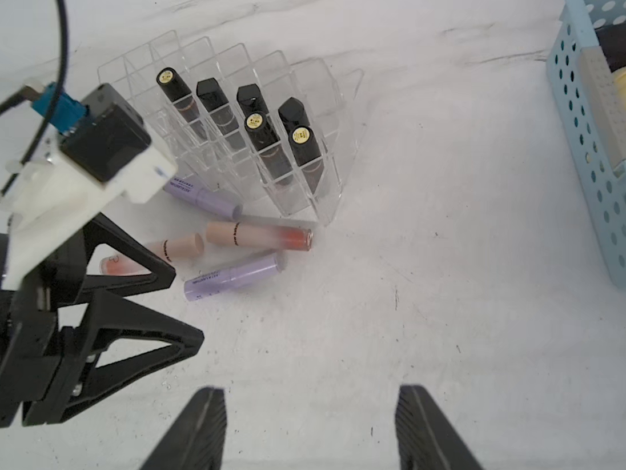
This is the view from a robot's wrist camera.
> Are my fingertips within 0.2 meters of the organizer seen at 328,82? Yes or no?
No.
